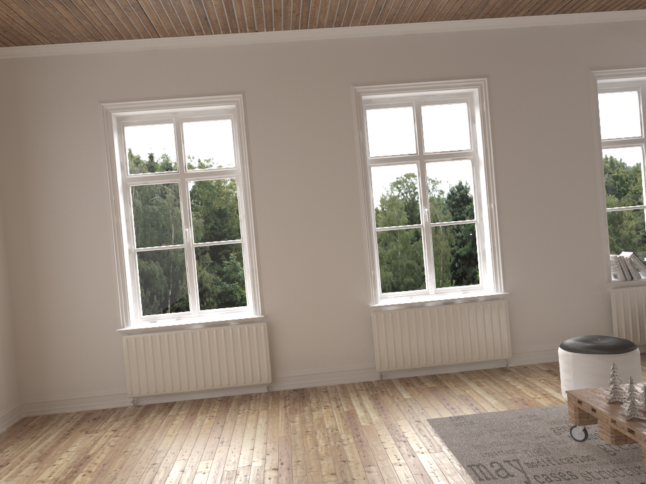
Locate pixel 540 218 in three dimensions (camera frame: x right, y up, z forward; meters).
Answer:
(1.97, 0.21, 5.04)

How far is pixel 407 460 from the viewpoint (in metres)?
3.21

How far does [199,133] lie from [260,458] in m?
2.90

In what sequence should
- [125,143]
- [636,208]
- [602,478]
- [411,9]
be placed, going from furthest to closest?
[636,208]
[125,143]
[411,9]
[602,478]

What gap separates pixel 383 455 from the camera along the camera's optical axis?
3.31 metres

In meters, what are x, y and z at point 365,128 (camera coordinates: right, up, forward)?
(0.39, 1.04, 5.09)

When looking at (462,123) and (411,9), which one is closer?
(411,9)

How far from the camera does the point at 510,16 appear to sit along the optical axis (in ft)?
16.1

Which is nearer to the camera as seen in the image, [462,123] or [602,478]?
[602,478]

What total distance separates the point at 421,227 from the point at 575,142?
1.57 m

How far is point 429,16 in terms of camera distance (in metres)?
4.74

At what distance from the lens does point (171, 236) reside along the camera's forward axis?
5.02 metres

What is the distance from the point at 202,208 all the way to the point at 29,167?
1.46 m

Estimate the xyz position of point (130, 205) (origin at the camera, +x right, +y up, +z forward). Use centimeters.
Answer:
(-171, 33, 497)

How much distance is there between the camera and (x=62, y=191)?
15.6ft

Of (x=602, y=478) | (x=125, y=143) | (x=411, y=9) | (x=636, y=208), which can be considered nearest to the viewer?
(x=602, y=478)

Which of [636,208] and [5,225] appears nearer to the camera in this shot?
[5,225]

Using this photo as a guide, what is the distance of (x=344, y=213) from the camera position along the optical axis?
4916 millimetres

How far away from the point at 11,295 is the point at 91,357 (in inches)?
33.4

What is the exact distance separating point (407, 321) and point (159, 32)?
3.20m

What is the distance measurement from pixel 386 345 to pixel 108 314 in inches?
94.8

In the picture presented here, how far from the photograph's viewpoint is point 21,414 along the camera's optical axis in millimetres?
4703

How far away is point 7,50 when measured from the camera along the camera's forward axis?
465 centimetres
